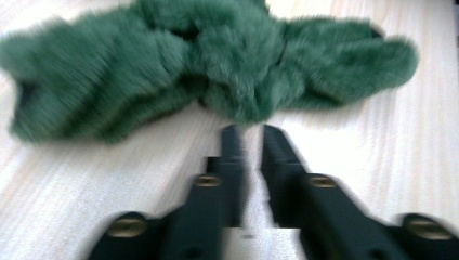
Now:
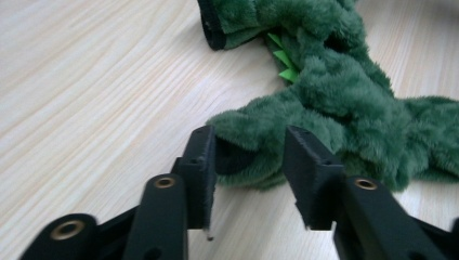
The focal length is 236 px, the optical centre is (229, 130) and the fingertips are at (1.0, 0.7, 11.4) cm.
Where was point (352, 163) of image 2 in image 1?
[212, 92]
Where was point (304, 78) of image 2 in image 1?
out of view
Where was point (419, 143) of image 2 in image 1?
[294, 64]
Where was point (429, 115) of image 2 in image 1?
[307, 33]
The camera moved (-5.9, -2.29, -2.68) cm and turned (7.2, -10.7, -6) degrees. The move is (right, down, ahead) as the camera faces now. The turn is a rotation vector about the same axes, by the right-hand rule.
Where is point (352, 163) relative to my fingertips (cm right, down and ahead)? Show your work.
Match in image 1: (212, 92)
Lens distortion: small
With the camera's turn undone = (212, 92) rotated by (-7.2, 10.7, 6) degrees = (259, 123)
Parallax in x = 259 − 352 = -93 px
Pixels from centre = 259 − 229 = 30 px
Depth = (focal length × move right − pixels from centre × move ahead) / parallax = (236 × (-5.9) − 30 × (-2.68)) / (-93) = (-1392.4 − (-80.4)) / (-93) = -1312 / (-93) = 14.1 cm
Right of the camera = (x − centre x) × depth / focal length = (352 − 229) × 14.1 / 236 = 7.3 cm
Down from the camera = (y − centre y) × depth / focal length = (163 − 130) × 14.1 / 236 = 2.0 cm
From the fingertips = (right, down, depth) − fingertips = (7.3, 2.0, 14.1) − (1.0, 0.7, 11.4) = (6.3, 1.3, 2.7) cm
Between the fingers? no
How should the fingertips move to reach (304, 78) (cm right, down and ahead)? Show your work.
Match in image 1: out of view, so can't triangulate
Estimated depth ≈ 14.2 cm
Right of the camera = (x − centre x) × depth / focal length = (304 − 229) × 14.2 / 236 = 4.5 cm
Down from the camera = (y − centre y) × depth / focal length = (78 − 130) × 14.2 / 236 = -3.1 cm
From the fingertips = (right, down, depth) − fingertips = (4.5, -3.1, 14.2) − (1.0, 0.7, 11.4) = (3.5, -3.8, 2.8) cm
Between the fingers? no
